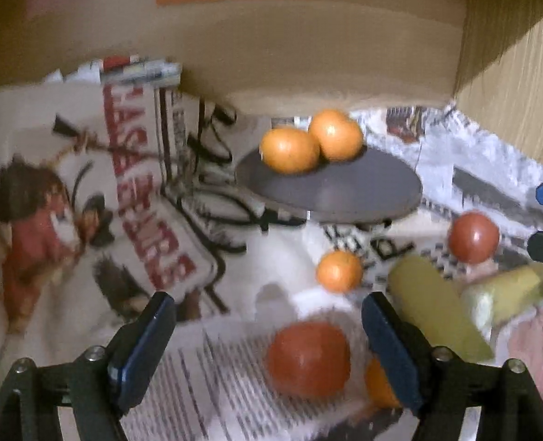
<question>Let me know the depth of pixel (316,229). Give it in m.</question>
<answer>approx. 0.251 m</answer>
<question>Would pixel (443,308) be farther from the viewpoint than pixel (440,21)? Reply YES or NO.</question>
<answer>NO</answer>
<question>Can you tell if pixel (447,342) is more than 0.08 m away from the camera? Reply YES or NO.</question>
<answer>YES</answer>
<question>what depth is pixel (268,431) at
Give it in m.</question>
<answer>approx. 0.117 m</answer>
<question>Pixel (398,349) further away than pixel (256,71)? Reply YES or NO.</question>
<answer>NO</answer>
